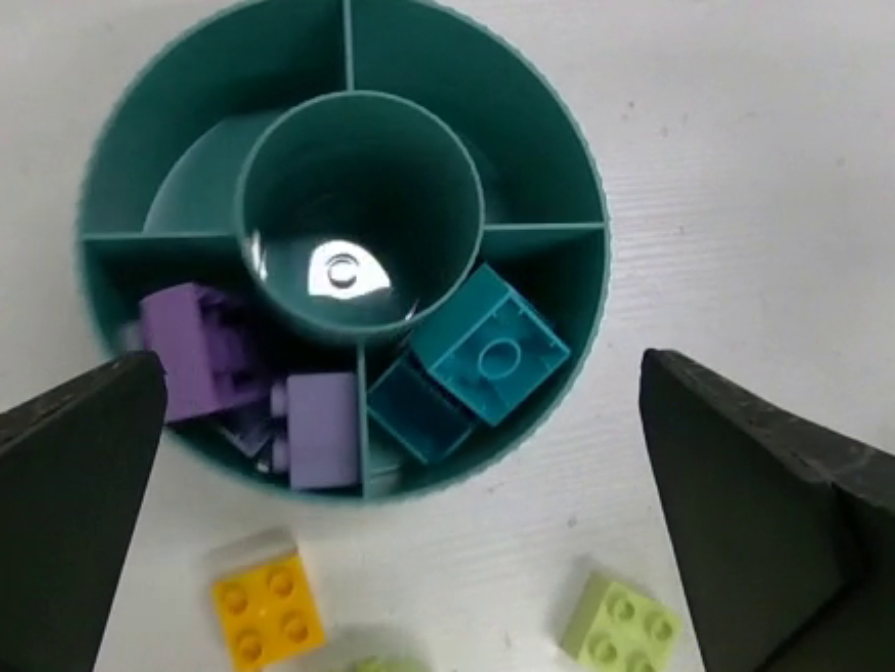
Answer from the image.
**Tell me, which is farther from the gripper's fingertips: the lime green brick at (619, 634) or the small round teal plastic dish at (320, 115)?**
the lime green brick

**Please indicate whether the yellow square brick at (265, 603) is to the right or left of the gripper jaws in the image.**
left

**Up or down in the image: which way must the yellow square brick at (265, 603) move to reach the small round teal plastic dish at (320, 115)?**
up

